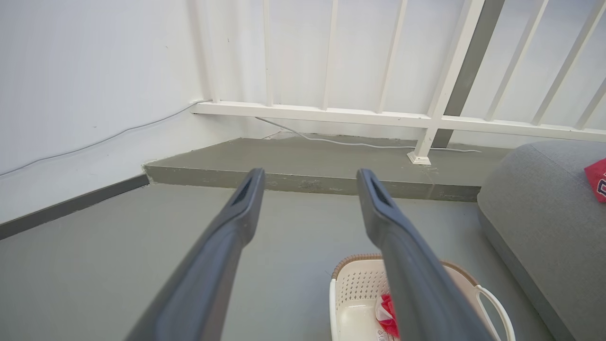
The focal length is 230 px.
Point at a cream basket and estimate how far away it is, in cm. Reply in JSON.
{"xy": [358, 282], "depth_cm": 49.9}
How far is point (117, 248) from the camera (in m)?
0.604
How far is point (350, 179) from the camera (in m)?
0.793
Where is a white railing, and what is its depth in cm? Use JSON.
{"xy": [432, 121], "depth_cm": 80.9}
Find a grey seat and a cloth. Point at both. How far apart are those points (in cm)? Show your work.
Grey seat: at (541, 211), depth: about 46.8 cm
Cloth: at (384, 307), depth: about 48.4 cm
Difference in the image plane: about 39.6 cm
Depth difference = 48.4 - 46.8 = 1.6 cm
Straight-line distance = sqrt(difference in the image plane^2 + depth difference^2) = sqrt(39.6^2 + 1.6^2) = 39.6 cm
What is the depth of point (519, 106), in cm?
100.1
